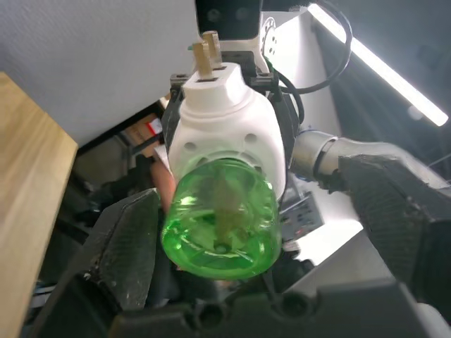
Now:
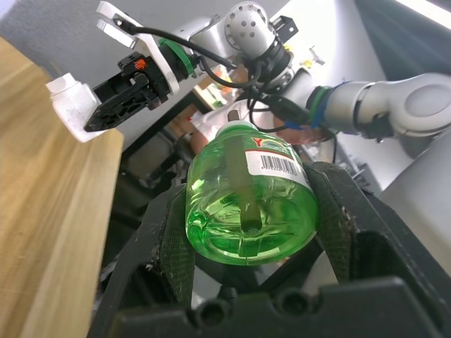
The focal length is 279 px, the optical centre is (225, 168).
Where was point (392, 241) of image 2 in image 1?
on the gripper
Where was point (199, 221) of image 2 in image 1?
moved
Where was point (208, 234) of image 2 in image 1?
moved
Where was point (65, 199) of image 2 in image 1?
[0, 208]
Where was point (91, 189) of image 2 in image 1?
[33, 196]
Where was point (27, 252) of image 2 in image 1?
out of view
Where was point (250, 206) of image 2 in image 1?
moved
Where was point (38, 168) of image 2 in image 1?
out of view
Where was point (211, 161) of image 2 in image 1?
moved
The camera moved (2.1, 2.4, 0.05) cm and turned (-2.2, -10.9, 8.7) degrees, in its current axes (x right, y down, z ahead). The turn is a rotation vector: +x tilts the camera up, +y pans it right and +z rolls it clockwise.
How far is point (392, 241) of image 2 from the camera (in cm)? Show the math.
Same point in image 1: it moves with the camera, so can't triangulate
Estimated depth ≈ 6.3 cm
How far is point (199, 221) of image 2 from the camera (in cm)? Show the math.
Same point in image 1: it moved, so can't triangulate
Estimated depth ≈ 8.3 cm
